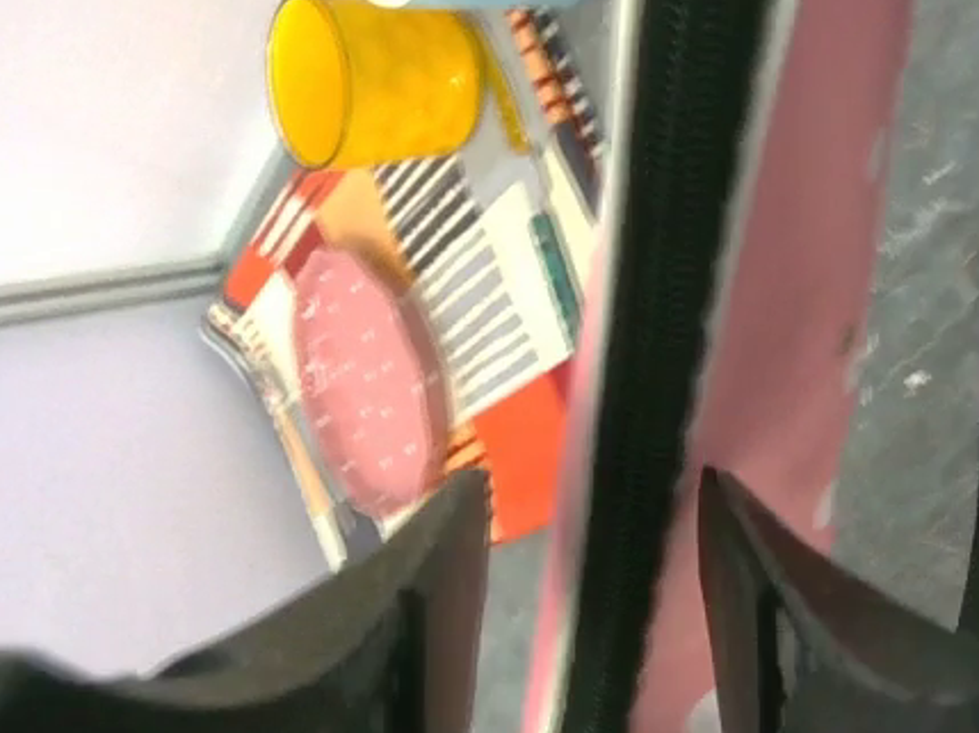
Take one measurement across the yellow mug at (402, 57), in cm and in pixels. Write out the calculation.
Real size ≈ 11.2 cm
Edge pixels: (268, 57), (480, 57)
Size in the image = 480 - 268 = 212 px
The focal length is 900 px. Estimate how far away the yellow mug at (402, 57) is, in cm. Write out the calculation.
Distance = focal length × real size / size in the image = 900 × 11.2 / 212 = 47.5 cm
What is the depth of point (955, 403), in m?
0.328
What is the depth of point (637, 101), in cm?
11.0
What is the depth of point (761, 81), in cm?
11.2
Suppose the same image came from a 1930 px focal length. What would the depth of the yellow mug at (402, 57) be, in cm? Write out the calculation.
Distance = focal length × real size / size in the image = 1930 × 11.2 / 212 = 102.0 cm
